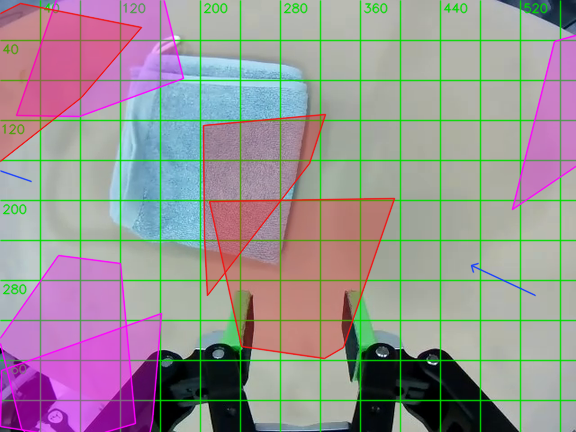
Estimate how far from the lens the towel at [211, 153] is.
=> About 300 millimeters
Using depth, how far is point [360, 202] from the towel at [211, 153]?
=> About 147 millimeters
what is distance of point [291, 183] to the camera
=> About 294 millimeters
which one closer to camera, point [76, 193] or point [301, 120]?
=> Point [301, 120]
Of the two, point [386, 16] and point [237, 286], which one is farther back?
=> Point [237, 286]
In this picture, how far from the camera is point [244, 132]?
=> About 291 millimeters
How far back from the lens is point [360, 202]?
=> About 293 millimeters
